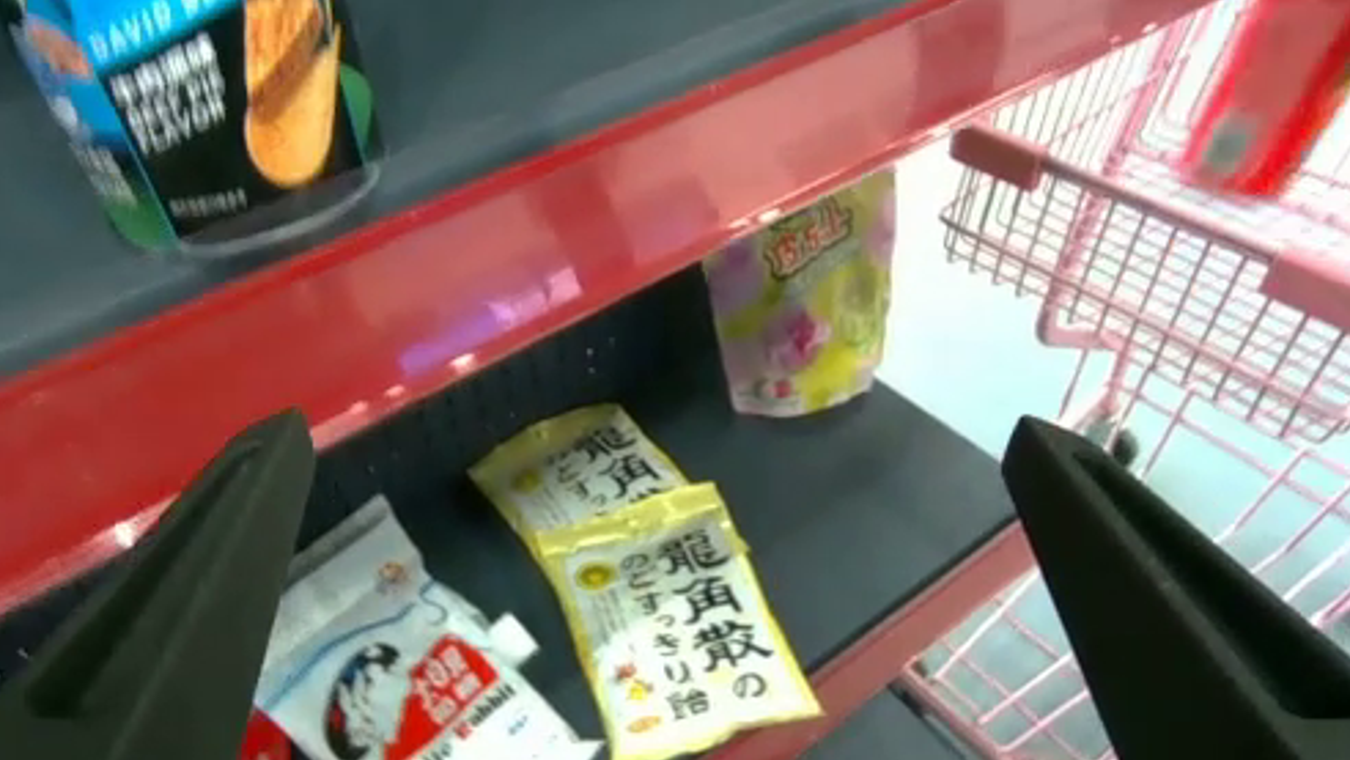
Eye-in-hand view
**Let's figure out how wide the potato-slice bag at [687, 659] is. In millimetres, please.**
roughly 126 mm

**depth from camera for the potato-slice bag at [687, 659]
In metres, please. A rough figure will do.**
roughly 0.57 m

